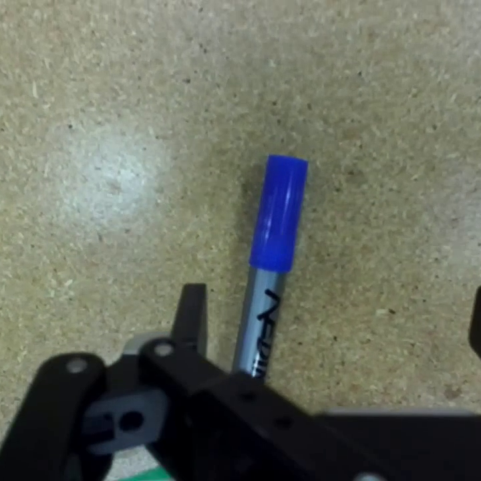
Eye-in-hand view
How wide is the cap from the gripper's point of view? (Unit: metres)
0.017 meters.
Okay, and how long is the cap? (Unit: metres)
0.046 meters.
